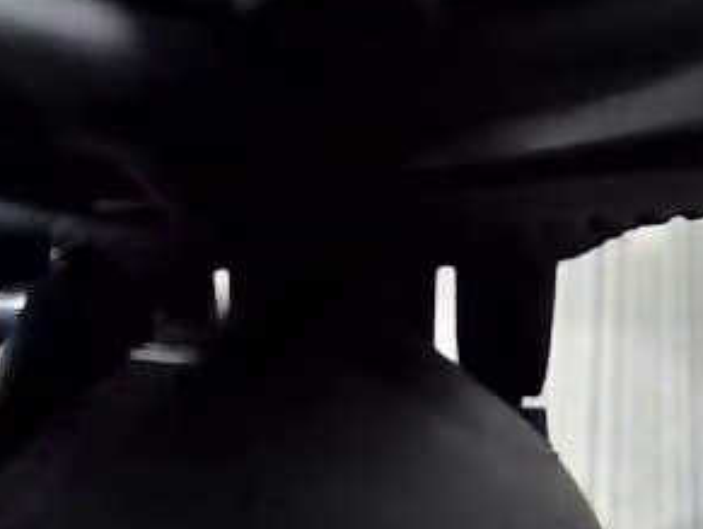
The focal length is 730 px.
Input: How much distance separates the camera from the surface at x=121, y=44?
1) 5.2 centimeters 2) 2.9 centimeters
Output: 1
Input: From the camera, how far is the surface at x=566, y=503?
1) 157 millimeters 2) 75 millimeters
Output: 2
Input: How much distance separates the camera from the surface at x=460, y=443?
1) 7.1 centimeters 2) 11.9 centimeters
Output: 1
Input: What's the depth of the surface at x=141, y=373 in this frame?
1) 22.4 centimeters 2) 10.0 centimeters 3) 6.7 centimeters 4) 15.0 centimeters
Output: 3
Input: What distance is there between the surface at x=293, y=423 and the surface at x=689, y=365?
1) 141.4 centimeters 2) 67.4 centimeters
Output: 2
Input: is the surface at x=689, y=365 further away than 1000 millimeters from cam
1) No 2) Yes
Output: 1
